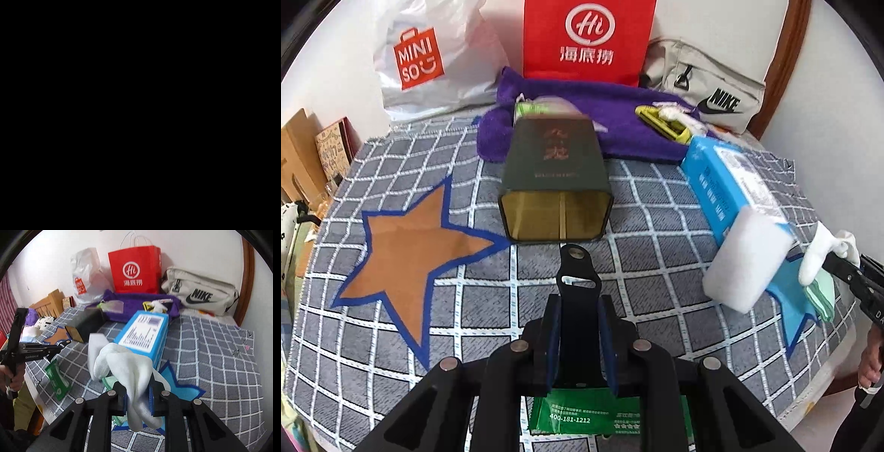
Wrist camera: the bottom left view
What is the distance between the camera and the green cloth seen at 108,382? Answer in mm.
141
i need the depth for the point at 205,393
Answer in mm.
154
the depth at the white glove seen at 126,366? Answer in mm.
91
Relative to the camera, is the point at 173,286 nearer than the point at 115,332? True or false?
false
